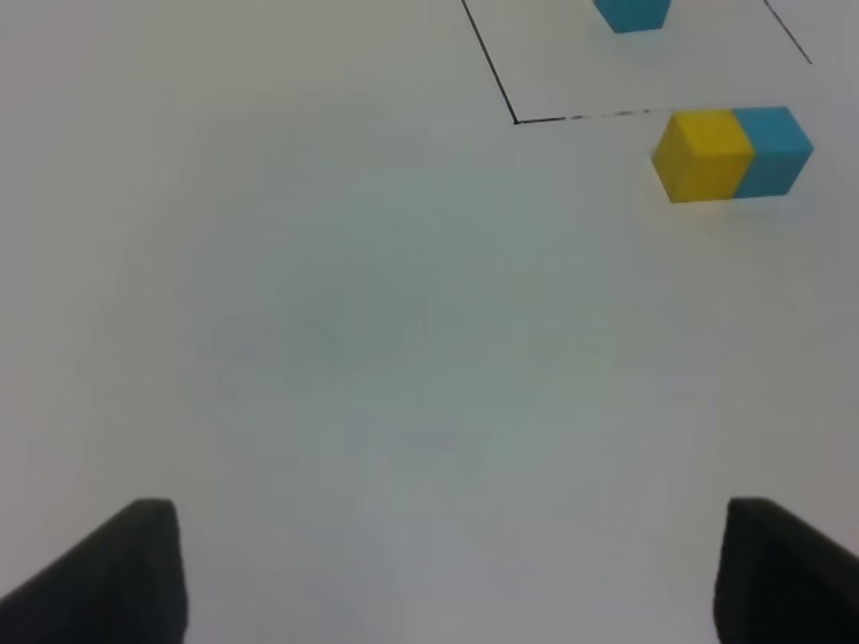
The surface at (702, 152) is 3 centimetres above the table.
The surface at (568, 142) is 0 centimetres above the table.
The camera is 35 centimetres above the table.
